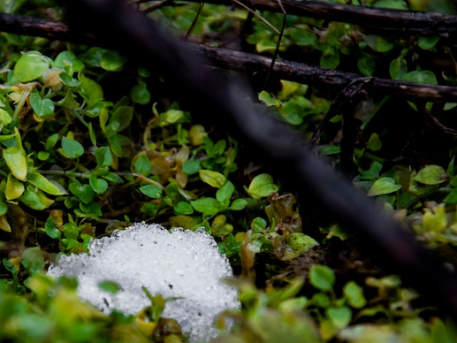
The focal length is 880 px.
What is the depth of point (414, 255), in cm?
22.2
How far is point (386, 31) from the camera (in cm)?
31.4
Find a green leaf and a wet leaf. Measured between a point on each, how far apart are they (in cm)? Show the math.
Green leaf: pixel (43, 183), depth ≈ 28.7 cm
Wet leaf: pixel (29, 67), depth ≈ 29.6 cm
Difference in the image plane ≈ 4.0 cm
Depth difference = 29.6 − 28.7 = 0.9 cm
Distance = √(difference in the image plane² + depth difference²) = √(4.0² + 0.9²) = 4.1 cm
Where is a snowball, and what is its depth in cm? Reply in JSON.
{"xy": [157, 274], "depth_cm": 26.9}
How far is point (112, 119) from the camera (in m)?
0.32
